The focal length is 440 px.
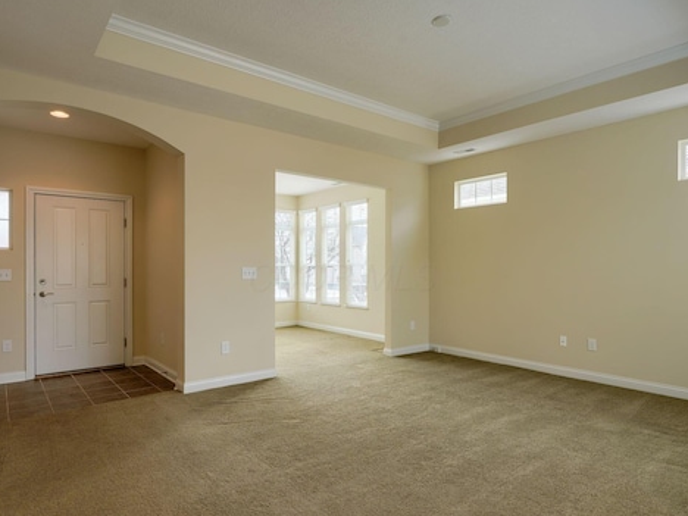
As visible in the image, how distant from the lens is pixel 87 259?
5498 millimetres

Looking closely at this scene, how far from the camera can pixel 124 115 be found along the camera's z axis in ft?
13.0

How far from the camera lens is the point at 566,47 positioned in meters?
3.73

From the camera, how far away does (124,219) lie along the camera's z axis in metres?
5.81

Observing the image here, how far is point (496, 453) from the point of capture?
117 inches

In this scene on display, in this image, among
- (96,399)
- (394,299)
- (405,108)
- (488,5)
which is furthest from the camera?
(394,299)

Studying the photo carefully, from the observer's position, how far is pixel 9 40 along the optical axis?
305 centimetres

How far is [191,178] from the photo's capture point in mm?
4410

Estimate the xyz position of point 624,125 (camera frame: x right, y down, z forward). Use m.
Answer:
(2.93, -1.38, 4.66)

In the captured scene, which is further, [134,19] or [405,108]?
[405,108]

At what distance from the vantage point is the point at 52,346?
519cm

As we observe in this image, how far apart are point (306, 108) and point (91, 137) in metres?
2.83

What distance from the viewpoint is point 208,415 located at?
3.70 meters

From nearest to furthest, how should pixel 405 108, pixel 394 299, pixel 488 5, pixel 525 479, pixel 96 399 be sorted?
pixel 525 479
pixel 488 5
pixel 96 399
pixel 405 108
pixel 394 299

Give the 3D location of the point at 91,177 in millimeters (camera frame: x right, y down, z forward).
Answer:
(-3140, -999, 5493)

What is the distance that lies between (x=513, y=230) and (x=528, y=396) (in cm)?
220

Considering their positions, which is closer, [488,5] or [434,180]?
[488,5]

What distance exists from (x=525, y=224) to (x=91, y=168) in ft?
17.9

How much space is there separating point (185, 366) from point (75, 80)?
2.70 m

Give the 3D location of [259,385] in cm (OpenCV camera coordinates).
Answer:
(-90, 137, 460)

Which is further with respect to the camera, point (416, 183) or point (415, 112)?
point (416, 183)

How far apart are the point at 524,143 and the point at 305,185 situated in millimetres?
4265

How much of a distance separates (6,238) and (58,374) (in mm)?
1667
